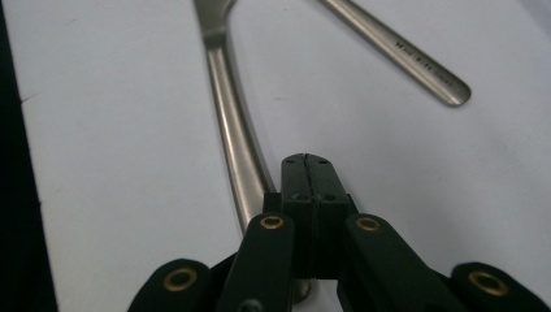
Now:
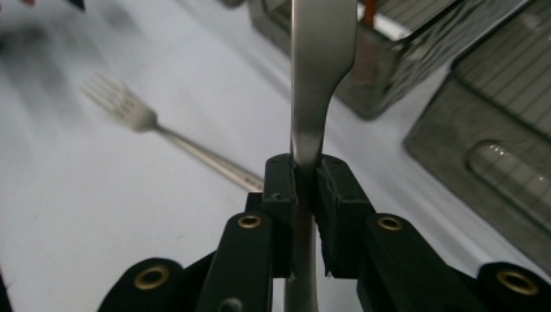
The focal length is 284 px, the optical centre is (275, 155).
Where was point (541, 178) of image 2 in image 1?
out of view
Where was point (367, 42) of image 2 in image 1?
out of view
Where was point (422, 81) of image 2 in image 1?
out of view
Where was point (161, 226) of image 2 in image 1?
[253, 78]
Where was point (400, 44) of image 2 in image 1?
out of view
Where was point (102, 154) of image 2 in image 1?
out of view
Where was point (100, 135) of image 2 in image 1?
out of view
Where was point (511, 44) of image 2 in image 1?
out of view
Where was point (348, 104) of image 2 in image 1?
out of view
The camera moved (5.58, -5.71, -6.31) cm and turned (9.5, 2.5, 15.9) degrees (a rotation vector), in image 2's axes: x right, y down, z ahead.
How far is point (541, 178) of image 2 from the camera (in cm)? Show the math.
Same point in image 1: out of view, so can't triangulate
Depth: about 17.7 cm
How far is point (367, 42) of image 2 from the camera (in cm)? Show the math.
Same point in image 1: out of view, so can't triangulate
Depth: about 15.4 cm
